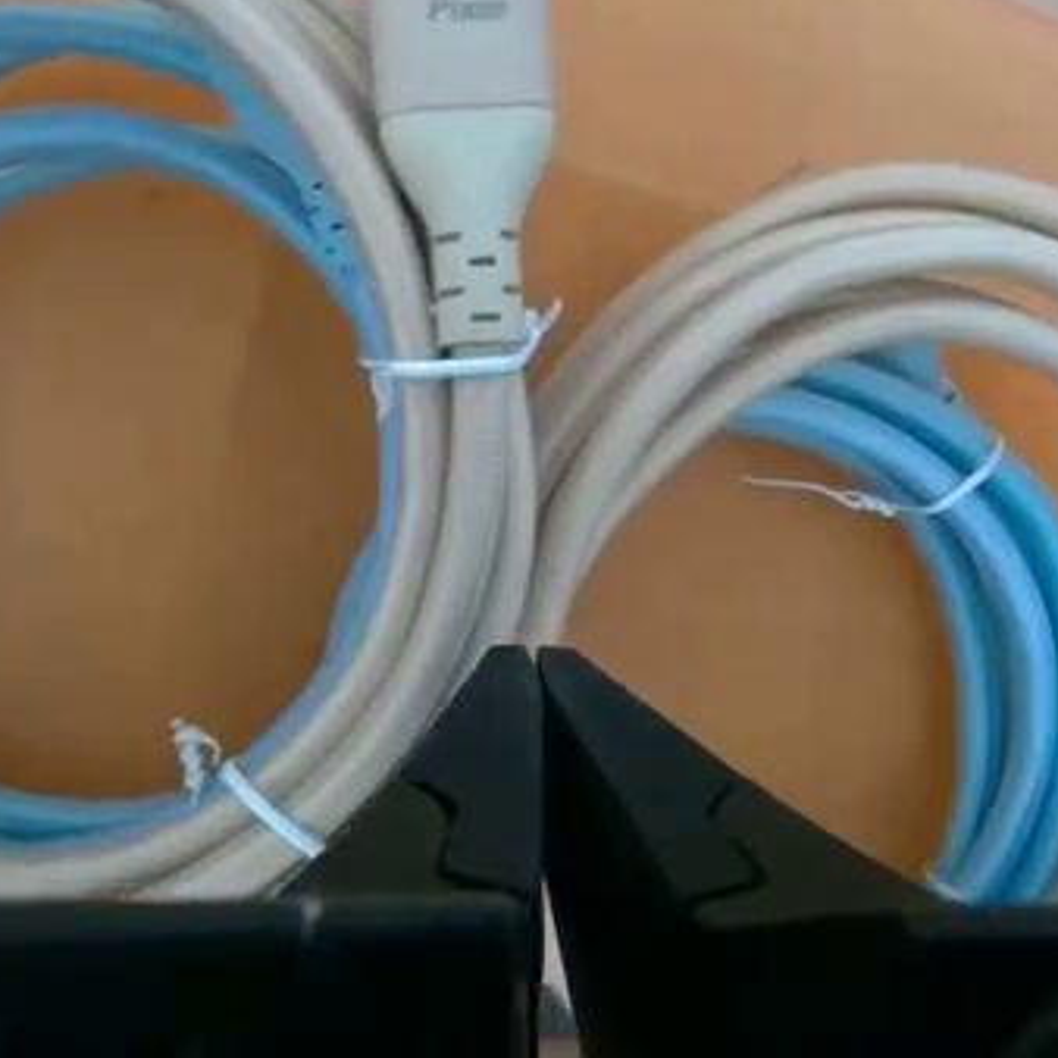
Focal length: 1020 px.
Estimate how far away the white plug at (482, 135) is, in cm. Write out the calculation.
Actual size ≈ 1.7 cm
Edge pixels: (384, 141), (549, 132)
Apparent size = √((549 - 384)² + (141 - 132)²) = 165 px
Depth = focal length × actual size / apparent size = 1020 × 1.7 / 165 = 10.5 cm
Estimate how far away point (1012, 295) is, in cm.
15.3
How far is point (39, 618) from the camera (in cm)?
16.3
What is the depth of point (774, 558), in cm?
17.9
